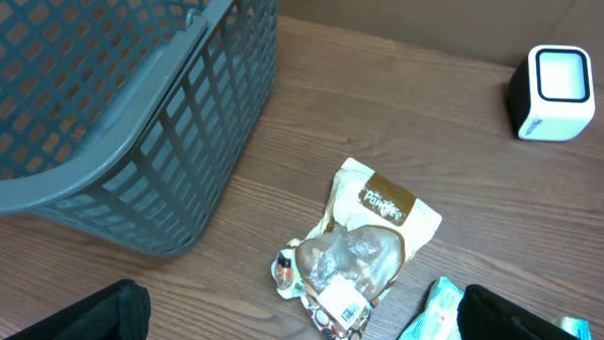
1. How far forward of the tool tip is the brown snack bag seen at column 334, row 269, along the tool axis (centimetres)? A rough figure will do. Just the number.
23
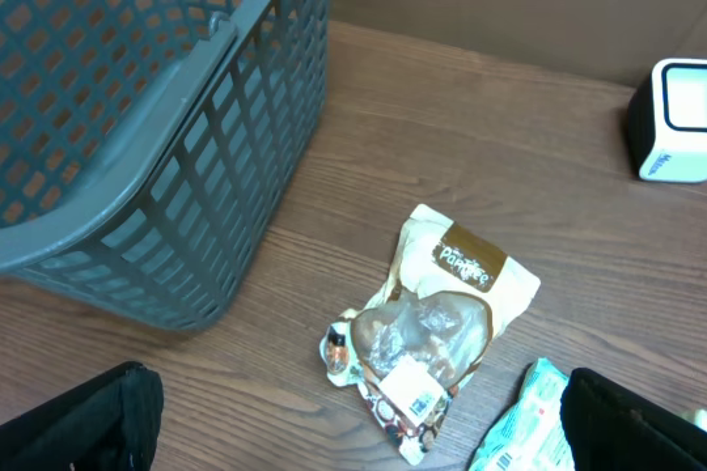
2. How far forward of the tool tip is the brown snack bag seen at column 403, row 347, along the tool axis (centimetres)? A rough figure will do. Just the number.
23
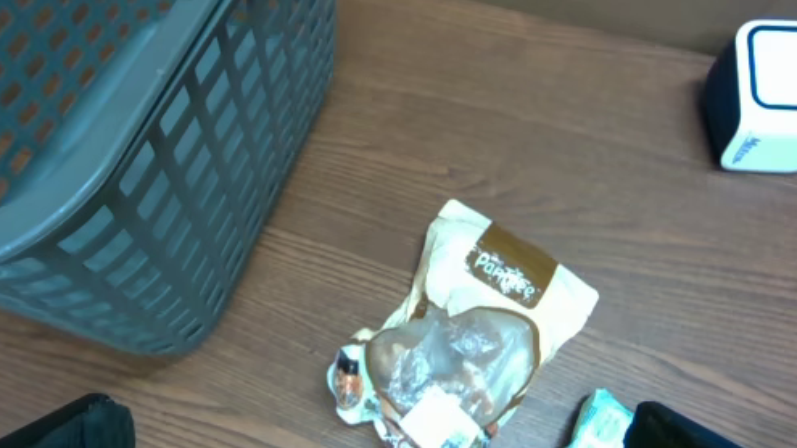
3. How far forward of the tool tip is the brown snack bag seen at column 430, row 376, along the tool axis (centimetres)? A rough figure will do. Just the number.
23
